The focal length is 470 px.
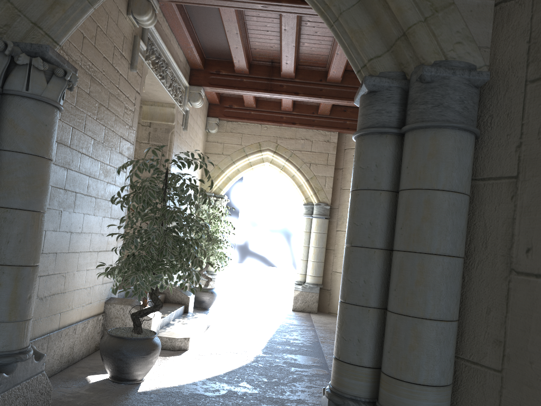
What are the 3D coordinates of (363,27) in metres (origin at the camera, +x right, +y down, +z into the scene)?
(0.38, -0.80, 1.91)

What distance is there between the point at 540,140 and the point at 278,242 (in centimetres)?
787

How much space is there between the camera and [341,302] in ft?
6.36

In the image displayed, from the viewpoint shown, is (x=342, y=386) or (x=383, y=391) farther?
(x=342, y=386)

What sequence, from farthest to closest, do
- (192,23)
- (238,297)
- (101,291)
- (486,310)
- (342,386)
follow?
(238,297) > (192,23) > (101,291) > (342,386) > (486,310)

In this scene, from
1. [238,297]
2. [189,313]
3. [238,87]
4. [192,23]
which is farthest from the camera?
[238,297]

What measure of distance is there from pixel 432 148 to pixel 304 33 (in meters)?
3.83

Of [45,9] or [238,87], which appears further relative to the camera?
[238,87]

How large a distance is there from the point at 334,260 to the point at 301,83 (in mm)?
2966

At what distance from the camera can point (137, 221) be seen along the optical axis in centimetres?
323

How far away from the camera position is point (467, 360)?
1.74 m

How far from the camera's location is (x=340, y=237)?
758 centimetres

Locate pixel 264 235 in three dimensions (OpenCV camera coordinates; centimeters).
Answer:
(-12, 21, 940)

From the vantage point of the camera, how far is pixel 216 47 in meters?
5.67

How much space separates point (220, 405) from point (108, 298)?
163cm

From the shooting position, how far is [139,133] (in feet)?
18.1

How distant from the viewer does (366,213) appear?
187 cm

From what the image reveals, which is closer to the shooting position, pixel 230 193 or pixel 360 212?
pixel 360 212

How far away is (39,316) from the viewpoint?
9.42 feet

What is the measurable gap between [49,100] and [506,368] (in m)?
2.05

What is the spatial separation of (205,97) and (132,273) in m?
4.81

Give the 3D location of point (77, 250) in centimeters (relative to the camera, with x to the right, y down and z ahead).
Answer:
(-136, 18, 331)

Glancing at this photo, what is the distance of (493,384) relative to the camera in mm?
1635
